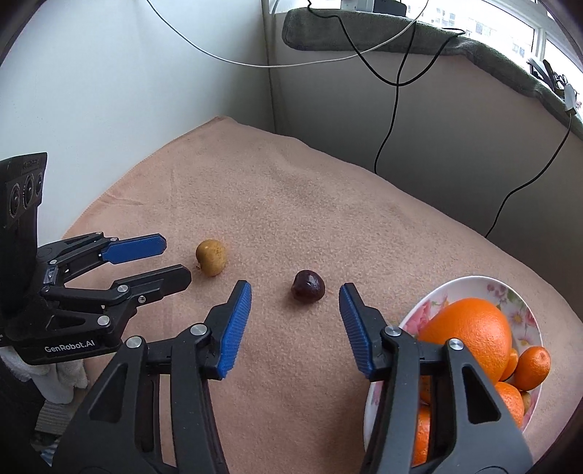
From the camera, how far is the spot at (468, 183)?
10.7 in
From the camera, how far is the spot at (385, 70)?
9.8 in
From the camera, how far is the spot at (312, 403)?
4.7 in
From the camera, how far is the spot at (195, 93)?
11.7 in
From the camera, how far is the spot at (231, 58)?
11.9 in
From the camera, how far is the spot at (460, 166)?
10.5 in
